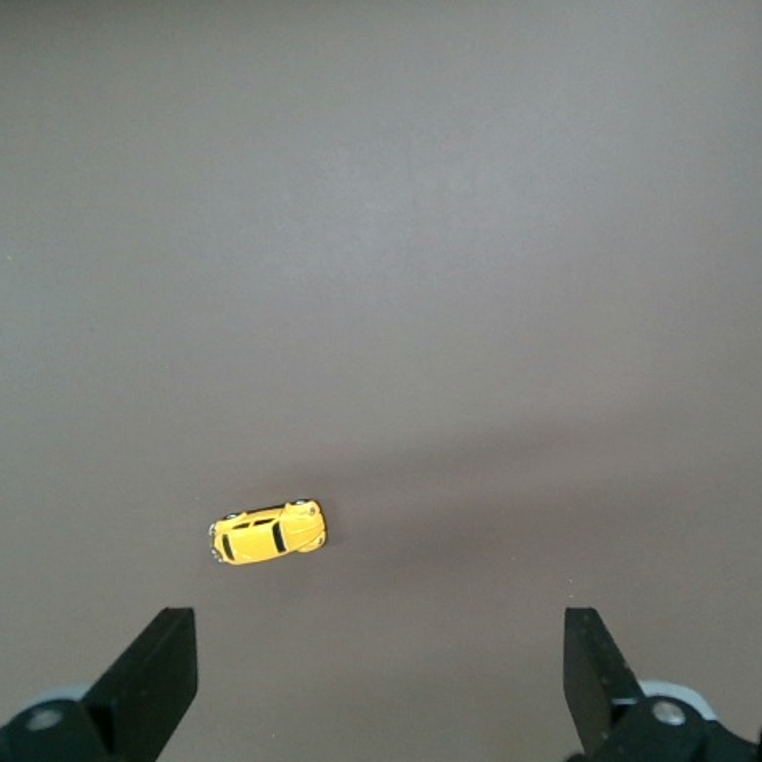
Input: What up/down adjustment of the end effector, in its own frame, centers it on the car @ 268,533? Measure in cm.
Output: 11.5 cm down
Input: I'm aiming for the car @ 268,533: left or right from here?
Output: left
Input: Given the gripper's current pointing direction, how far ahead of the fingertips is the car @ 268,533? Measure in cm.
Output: 40.6 cm
